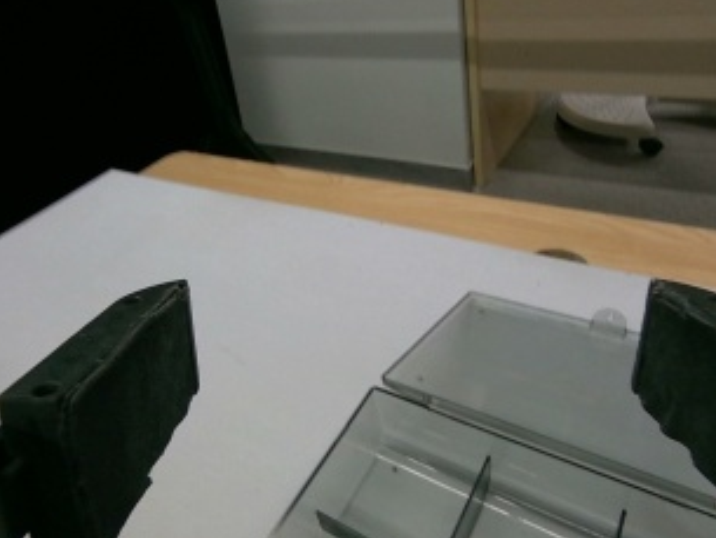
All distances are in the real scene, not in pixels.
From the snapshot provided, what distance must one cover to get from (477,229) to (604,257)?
0.109m

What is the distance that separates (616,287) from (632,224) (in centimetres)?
11.2

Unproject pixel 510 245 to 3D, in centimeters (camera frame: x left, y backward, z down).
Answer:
(-13.0, -43.0, -2.0)

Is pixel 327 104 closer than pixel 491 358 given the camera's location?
No

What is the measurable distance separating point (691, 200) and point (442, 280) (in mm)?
1384

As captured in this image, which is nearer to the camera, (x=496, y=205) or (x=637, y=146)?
(x=496, y=205)

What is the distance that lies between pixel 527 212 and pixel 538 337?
0.179 meters

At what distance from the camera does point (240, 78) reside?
182.4cm

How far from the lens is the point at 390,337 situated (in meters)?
0.344

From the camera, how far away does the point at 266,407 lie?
12.41 inches

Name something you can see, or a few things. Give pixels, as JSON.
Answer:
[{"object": "box", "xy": [461, 489]}]

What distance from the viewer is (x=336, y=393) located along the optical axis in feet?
1.030

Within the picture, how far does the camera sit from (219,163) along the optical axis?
2.194 feet

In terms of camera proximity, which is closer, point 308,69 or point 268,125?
point 308,69

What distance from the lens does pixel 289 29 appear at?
1617 millimetres

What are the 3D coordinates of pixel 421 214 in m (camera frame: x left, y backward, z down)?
(-0.061, -0.491, -0.052)

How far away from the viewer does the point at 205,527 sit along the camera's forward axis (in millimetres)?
261

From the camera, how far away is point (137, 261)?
1.567 feet
